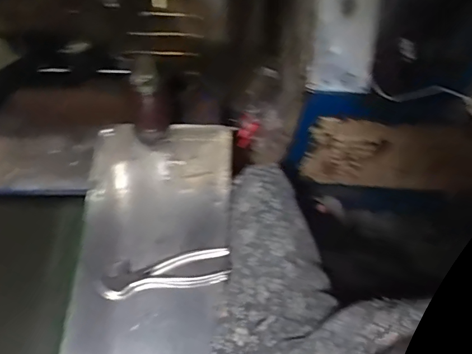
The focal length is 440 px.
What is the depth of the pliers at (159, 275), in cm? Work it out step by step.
Opposite edges: (97, 291), (230, 268)
Real size across the line of sight ≈ 19.7 cm
Apparent size = sqrt((230 - 97)^2 + (291 - 268)^2) = 135 px
Depth = focal length * real size / apparent size = 440 * 19.7 / 135 = 64.2 cm
